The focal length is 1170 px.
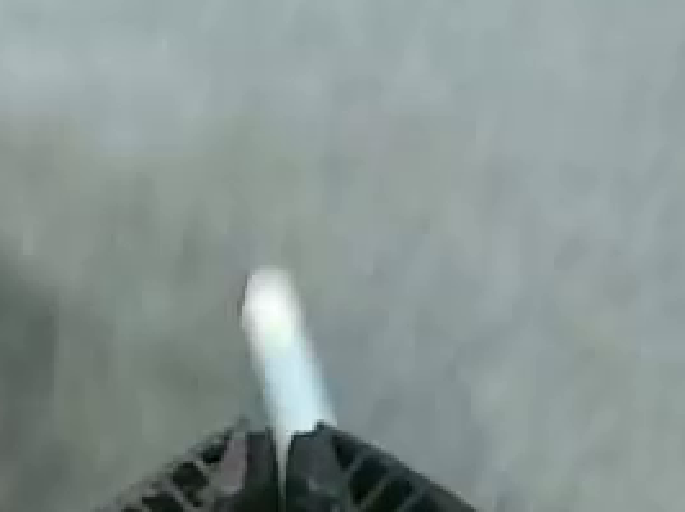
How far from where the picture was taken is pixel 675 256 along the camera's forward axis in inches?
11.25

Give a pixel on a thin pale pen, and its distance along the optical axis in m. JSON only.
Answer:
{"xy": [284, 343], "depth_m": 0.255}

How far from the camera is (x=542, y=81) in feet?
1.00

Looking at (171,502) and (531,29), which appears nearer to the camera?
(171,502)

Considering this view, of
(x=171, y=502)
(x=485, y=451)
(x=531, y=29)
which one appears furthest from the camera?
(x=531, y=29)

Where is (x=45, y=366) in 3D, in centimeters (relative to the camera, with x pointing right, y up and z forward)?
(-6.3, -2.4, 25.0)

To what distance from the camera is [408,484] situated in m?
0.12

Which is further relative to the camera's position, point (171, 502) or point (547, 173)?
point (547, 173)

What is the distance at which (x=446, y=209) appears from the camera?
0.925 ft

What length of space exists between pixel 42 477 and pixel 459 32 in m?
0.15

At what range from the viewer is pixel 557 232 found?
0.28m

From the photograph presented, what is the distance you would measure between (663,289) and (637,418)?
35mm

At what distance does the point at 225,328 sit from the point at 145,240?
0.03 m

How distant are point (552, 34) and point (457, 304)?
0.283 feet

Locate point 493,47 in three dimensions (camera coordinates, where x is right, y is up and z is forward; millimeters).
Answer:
(39, 54, 307)

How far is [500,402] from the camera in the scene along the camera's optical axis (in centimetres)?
26.1

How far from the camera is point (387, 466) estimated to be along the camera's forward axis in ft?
0.42

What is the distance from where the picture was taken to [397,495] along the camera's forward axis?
0.12 metres
